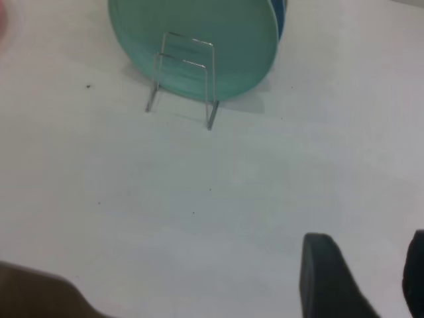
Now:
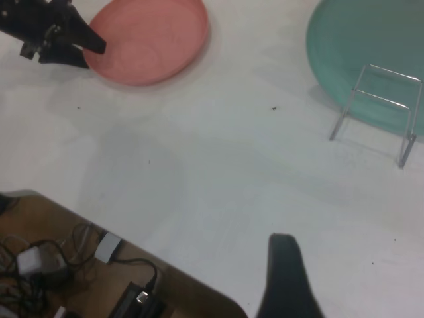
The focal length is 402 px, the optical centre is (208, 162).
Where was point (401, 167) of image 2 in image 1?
[209, 128]
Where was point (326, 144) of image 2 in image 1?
[143, 116]
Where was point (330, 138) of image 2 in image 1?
[146, 110]
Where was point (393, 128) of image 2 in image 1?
[199, 97]
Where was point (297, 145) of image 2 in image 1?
[115, 119]
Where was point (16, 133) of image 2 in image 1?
out of view
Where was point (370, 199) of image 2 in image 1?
[187, 159]
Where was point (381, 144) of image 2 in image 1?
[191, 111]
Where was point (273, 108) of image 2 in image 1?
[88, 86]
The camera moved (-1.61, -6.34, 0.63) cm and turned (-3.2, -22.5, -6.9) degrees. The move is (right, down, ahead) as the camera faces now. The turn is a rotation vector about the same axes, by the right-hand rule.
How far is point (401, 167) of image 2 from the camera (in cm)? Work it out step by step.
In image 1: (209, 128)
Lens distortion: small
Corrected for the turn = (209, 128) rotated by (3.2, 22.5, 6.9) degrees = (382, 112)
Disparity in y = 112 - 167 = -55 px
Pixels from centre = 112 - 162 = -50 px
Depth = (focal length * move down - pixels from centre * move ahead) / disparity = (402 * (-6.34) - (-50) * 0.63) / (-55) = (-2548.68 - (-31.5)) / (-55) = -2517.18 / (-55) = 45.8 cm
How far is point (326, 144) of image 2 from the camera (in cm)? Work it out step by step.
In image 1: (143, 116)
Lens distortion: small
Corrected for the turn = (143, 116) rotated by (3.2, 22.5, 6.9) degrees = (311, 94)
Disparity in y = 94 - 144 = -50 px
Pixels from centre = 94 - 162 = -68 px
Depth = (focal length * move down - pixels from centre * move ahead) / disparity = (402 * (-6.34) - (-68) * 0.63) / (-50) = (-2548.68 - (-42.84)) / (-50) = -2505.84 / (-50) = 50.1 cm
